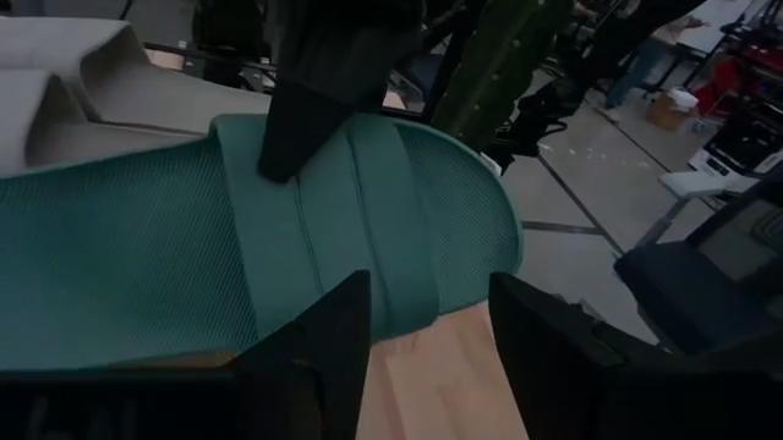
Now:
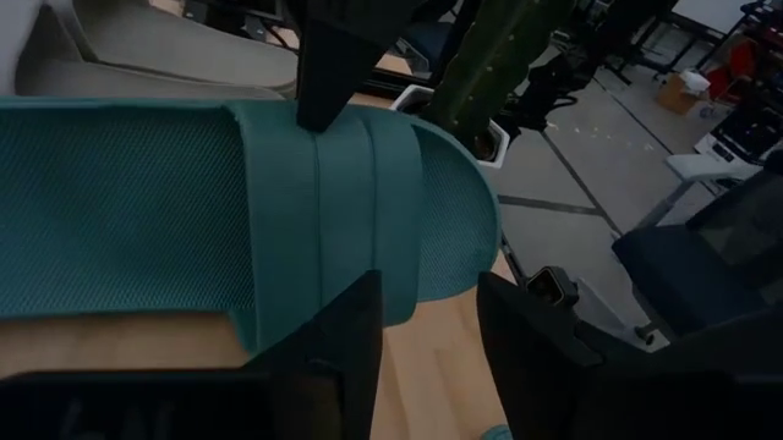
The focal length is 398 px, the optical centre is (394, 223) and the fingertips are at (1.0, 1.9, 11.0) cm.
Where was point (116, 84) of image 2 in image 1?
[120, 143]
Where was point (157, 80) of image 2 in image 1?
[159, 135]
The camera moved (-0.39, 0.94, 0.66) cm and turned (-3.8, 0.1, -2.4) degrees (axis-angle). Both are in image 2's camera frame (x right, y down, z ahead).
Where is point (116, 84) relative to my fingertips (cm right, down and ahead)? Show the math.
Same point in image 1: (120, 143)
Lens distortion: small
With the camera's turn undone = (120, 143) rotated by (3.8, -0.1, 2.4) degrees = (119, 103)
Disparity in y = 103 - 84 = 19 px
Pixels from centre = 103 - 223 = -120 px
Depth = (focal length * move down - pixels from centre * move ahead) / disparity = (398 * 0.94 - (-120) * 0.66) / 19 = (374.12 - (-79.2)) / 19 = 453.32 / 19 = 23.9 cm
Right of the camera: about -17.0 cm
Down from the camera: about -8.4 cm
From the fingertips = (right, down, depth) - fingertips = (-17.0, -8.4, 23.9) - (1.0, 1.9, 11.0) = (-18.0, -10.3, 12.9) cm
Between the fingers? no
